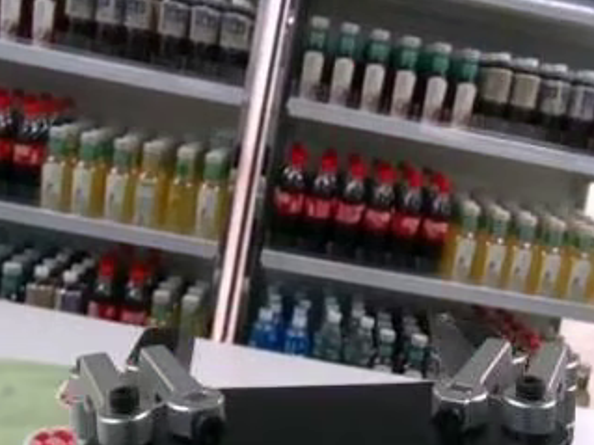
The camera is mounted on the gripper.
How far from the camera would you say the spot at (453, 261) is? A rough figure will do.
1.4 meters.
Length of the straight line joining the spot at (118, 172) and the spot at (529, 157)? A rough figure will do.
1.0 meters.
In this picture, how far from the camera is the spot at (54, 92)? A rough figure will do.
1.7 meters.
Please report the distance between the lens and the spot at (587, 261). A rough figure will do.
1.4 meters.
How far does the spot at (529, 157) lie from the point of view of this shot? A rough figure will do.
1.4 meters.
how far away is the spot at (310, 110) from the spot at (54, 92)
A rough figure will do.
0.7 meters.
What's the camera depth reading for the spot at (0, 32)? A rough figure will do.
1.4 meters.
